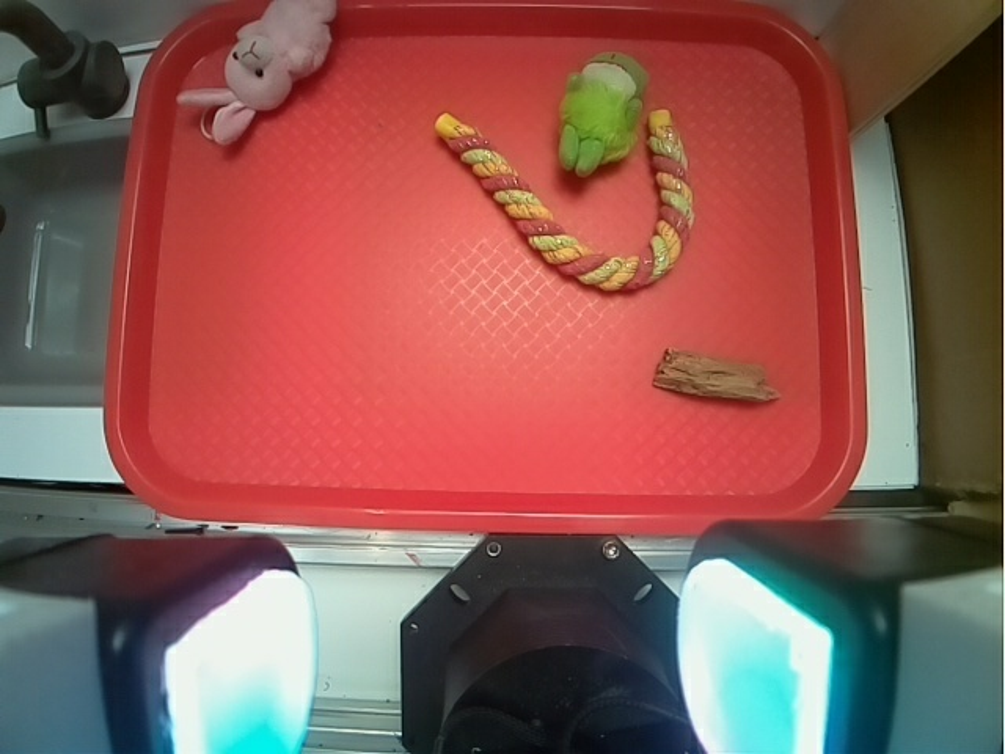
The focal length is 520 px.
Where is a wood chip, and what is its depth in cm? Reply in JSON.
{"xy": [713, 377], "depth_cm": 27.3}
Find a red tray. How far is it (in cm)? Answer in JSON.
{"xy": [344, 393], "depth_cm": 28.8}
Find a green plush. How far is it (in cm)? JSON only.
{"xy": [602, 113], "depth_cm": 26.9}
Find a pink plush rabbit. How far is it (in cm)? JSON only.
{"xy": [258, 62], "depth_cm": 28.2}
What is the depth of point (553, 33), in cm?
30.3
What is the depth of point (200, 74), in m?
0.31
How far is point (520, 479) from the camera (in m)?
0.28
